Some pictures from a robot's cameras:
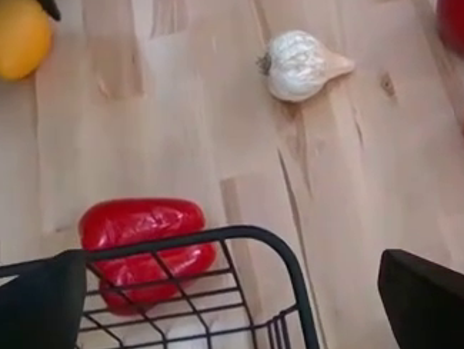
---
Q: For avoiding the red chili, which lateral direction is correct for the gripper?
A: right
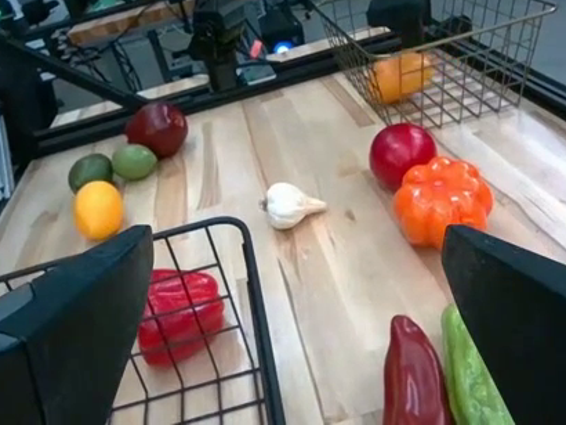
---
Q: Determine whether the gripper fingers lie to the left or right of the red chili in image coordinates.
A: left
